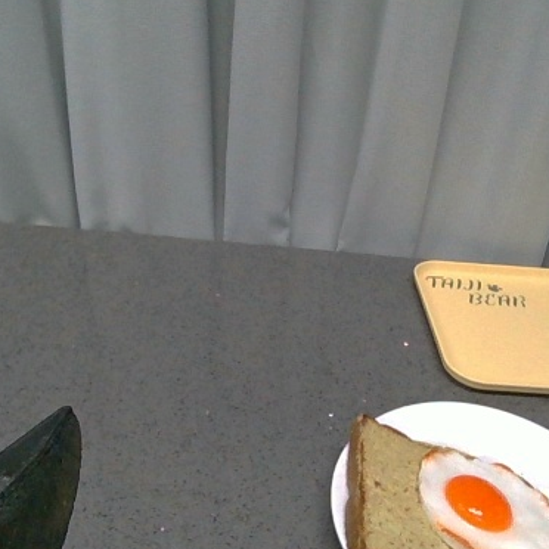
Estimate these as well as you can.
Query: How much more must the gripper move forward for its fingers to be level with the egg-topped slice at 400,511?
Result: approximately 17.3 cm
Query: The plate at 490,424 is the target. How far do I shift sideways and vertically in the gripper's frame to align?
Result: right 16.4 cm, then down 23.2 cm
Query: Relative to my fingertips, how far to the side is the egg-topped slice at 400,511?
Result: right 7.1 cm
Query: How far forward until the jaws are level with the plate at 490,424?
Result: approximately 27.6 cm
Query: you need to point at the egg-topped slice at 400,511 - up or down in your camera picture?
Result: down
